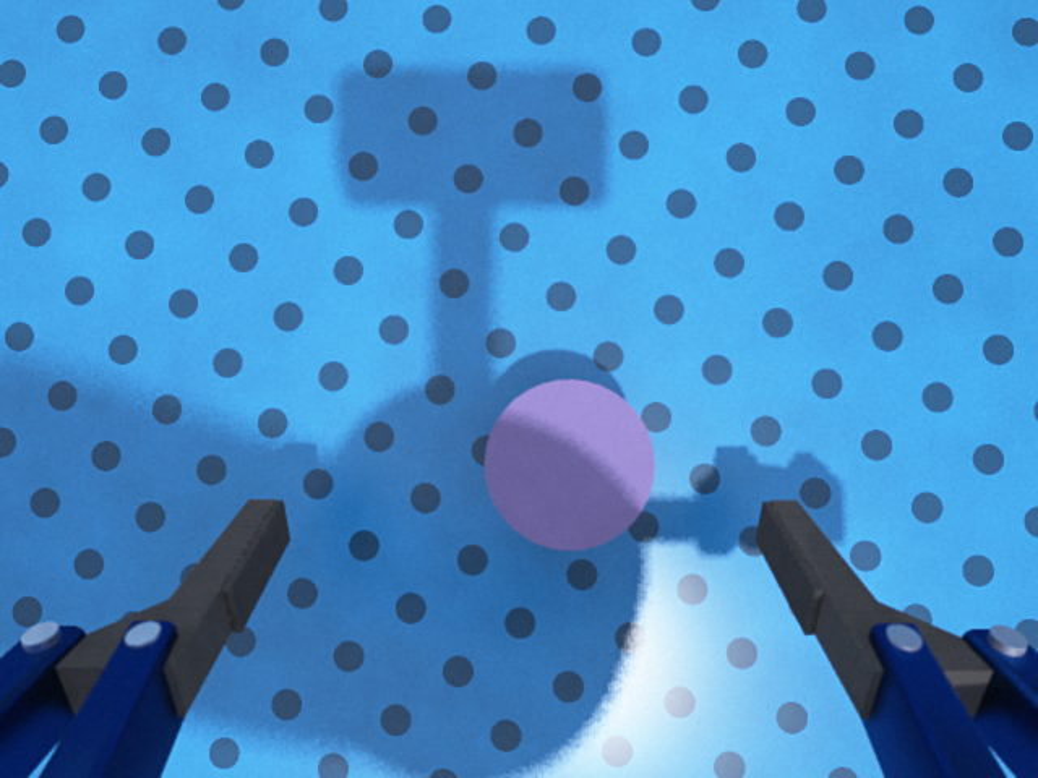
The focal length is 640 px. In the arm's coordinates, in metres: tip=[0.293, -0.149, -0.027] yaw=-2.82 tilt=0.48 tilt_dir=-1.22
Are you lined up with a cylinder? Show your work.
Cylinder: pixel (570, 464)
Where the gripper would land: (522, 518)
Gap right in the picture ~ 0.010 m
Gap up in the picture ~ 0.011 m
Picture right, in the arm's axes = (cos(yaw), sin(yaw)) = (cos(-2.82), sin(-2.82)) = (-0.949, -0.316)
Picture up, in the arm's axes = (-sin(yaw), cos(yaw)) = (0.316, -0.949)
Move = gap right * picture right + gap up * picture up = 0.010 * (-0.949, -0.316) + 0.011 * (0.316, -0.949) = (-0.006, -0.014) m
New position = tip + move = (0.293, -0.149) + (-0.006, -0.014) = (0.287, -0.163) m
Length of the move = sqrt((-0.006)**2 + (-0.014)**2) = 0.015 m
Lined up (within 0.02 m)? 0.015 < 0.02, so yes
